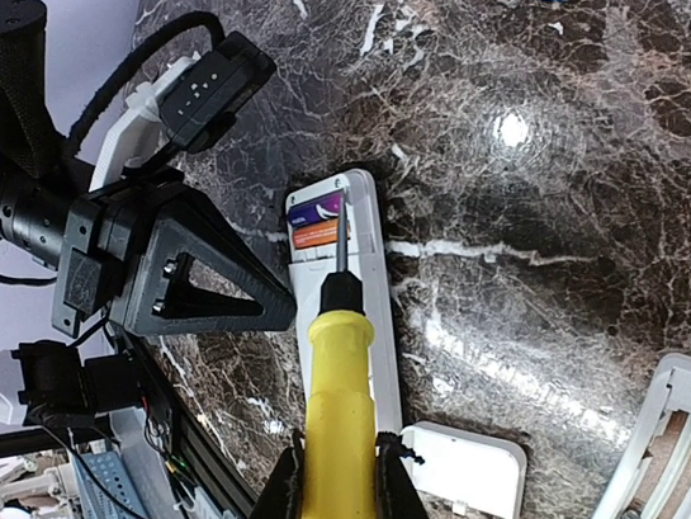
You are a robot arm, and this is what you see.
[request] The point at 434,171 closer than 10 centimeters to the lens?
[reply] no
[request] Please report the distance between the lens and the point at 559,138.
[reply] ~12.6 centimeters
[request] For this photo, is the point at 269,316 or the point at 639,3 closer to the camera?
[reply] the point at 639,3
